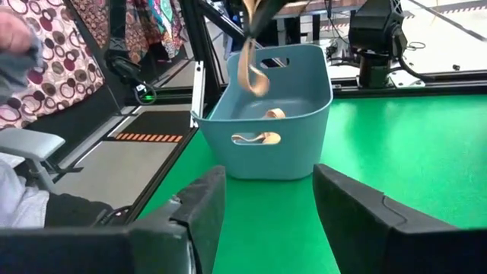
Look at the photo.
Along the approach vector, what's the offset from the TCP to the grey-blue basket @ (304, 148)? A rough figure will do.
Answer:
19 cm or so.
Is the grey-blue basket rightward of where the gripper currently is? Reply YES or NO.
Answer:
YES
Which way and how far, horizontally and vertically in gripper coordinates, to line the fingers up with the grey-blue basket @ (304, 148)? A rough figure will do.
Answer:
Shift 7 cm right and 7 cm down.
